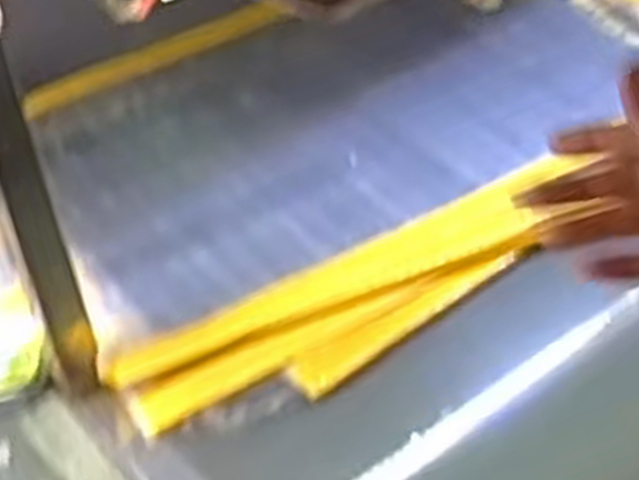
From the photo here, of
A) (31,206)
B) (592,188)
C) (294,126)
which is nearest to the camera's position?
(592,188)

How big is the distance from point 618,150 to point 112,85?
2.151 ft

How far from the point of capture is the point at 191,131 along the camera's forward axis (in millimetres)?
1023

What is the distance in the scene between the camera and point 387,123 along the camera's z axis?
100.5cm

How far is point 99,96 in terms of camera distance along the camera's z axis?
108.6 cm

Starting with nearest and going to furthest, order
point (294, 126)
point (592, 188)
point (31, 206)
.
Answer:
point (592, 188)
point (31, 206)
point (294, 126)

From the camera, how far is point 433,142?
968mm

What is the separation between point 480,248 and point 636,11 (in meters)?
0.357

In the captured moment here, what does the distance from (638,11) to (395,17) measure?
0.218 metres

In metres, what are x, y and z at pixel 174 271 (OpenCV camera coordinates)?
(-0.104, 0.023, 0.879)

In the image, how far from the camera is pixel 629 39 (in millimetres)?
1052

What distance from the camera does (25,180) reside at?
0.691 m

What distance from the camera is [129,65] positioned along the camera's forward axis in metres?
1.111

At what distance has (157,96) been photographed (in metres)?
1.068

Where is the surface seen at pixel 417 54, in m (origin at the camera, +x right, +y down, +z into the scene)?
(0.086, -0.164, 1.087)

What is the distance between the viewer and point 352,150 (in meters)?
0.983

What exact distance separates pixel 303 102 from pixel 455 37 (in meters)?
0.160

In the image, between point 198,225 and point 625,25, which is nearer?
point 198,225

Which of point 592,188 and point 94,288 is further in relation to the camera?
point 94,288

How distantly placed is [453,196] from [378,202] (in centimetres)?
5.6

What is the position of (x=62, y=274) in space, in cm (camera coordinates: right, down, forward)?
(-15.6, 2.1, 74.2)

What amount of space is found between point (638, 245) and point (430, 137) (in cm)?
46.2

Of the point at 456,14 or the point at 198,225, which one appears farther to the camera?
the point at 456,14
